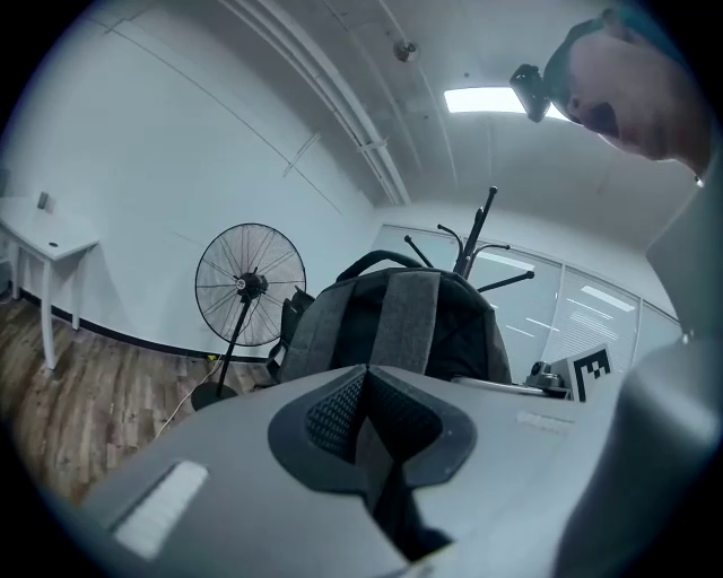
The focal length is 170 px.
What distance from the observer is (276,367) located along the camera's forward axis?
4.024 ft

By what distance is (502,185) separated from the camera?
60.49 inches

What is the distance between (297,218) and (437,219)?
1580 millimetres

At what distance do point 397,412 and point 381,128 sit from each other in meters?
2.427

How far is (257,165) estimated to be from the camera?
1142 millimetres

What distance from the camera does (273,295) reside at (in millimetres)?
1080

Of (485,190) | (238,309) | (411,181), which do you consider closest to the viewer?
(238,309)

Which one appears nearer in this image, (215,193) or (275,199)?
(215,193)

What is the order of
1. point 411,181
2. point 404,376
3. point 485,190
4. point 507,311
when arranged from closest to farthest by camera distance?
point 404,376 < point 507,311 < point 485,190 < point 411,181

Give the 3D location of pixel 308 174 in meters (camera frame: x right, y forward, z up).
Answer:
(-0.545, 1.532, 1.146)

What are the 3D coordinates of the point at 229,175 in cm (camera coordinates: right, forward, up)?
(-105.4, 101.6, 88.1)

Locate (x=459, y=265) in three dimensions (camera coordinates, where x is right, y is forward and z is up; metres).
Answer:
(0.293, 0.473, 0.060)

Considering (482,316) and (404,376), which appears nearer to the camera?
(404,376)

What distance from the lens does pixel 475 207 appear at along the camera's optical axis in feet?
5.462

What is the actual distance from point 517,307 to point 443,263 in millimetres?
838

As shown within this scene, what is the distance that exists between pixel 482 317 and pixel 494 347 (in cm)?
3.6

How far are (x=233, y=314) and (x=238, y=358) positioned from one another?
99.0cm

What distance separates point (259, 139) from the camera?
41.52 inches

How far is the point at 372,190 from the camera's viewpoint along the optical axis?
2.274m

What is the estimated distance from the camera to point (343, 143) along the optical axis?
1.661m

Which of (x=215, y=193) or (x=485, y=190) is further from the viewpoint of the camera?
(x=485, y=190)

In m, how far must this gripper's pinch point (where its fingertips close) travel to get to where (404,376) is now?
0.024

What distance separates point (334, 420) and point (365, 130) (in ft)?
6.387

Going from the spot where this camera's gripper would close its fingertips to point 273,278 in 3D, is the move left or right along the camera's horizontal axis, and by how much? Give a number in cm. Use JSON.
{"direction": "left", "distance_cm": 58.8}

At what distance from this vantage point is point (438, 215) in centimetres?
187.3

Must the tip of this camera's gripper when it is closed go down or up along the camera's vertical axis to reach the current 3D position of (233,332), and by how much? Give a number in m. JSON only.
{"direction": "down", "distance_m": 0.260}

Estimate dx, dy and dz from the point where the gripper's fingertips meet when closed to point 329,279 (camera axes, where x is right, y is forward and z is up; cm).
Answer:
(-43.0, 205.9, 13.4)
